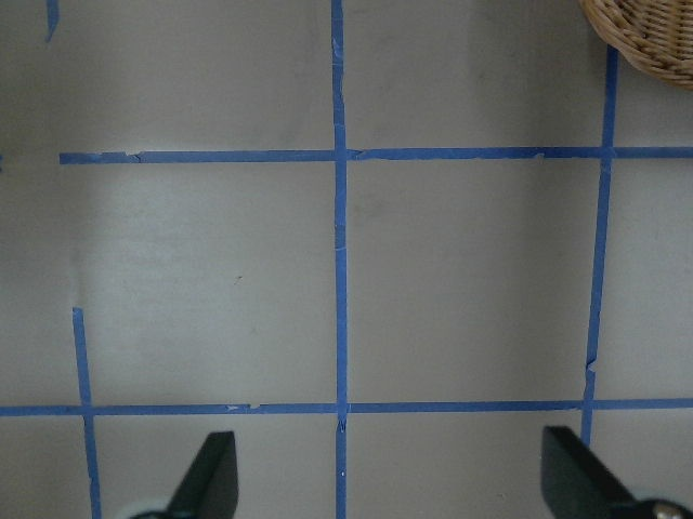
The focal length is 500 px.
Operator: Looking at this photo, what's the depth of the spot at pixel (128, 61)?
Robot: 43.0 centimeters
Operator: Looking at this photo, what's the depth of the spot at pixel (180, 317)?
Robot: 46.7 centimeters
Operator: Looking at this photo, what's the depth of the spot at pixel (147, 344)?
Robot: 47.1 centimeters
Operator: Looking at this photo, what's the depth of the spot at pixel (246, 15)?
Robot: 42.4 centimeters
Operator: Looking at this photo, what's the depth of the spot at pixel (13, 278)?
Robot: 46.1 centimeters
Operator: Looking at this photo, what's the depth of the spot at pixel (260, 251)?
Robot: 45.7 centimeters
